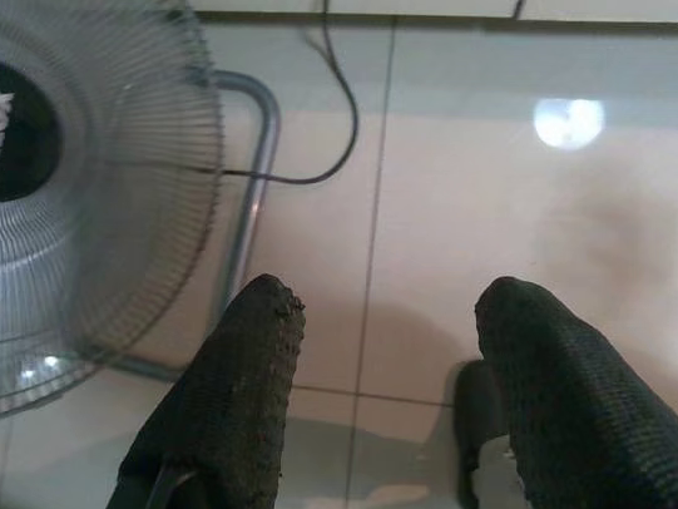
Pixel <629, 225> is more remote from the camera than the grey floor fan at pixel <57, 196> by 24.9 cm.
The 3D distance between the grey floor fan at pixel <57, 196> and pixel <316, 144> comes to 38.0 cm.
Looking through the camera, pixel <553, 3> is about 56.7 cm away.
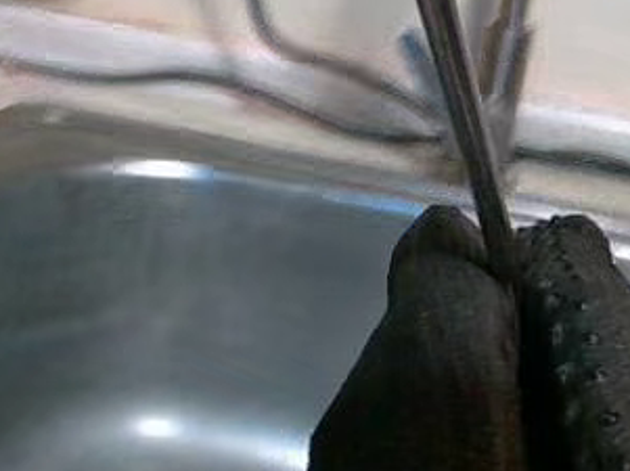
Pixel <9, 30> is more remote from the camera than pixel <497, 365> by 48.5 cm.
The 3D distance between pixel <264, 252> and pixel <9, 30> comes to 23.6 cm.
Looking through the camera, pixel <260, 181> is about 44.2 cm away.
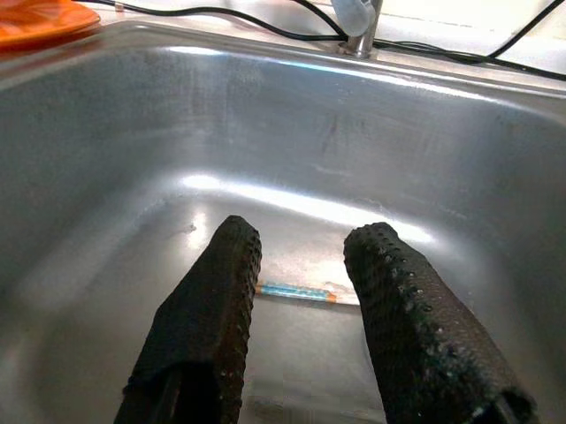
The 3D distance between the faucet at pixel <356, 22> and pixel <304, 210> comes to 20.5 cm.
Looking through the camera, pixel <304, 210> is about 42.1 cm away.
